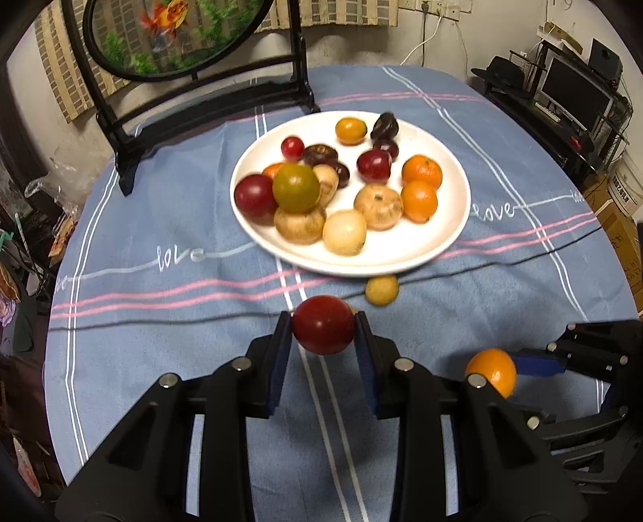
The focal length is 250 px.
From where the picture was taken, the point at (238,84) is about forty-six centimetres away.
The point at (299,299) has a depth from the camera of twenty centimetres.
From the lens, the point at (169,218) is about twenty-six centimetres away.
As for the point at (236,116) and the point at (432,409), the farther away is the point at (236,116).
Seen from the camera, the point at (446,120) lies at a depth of thirty-three centimetres.
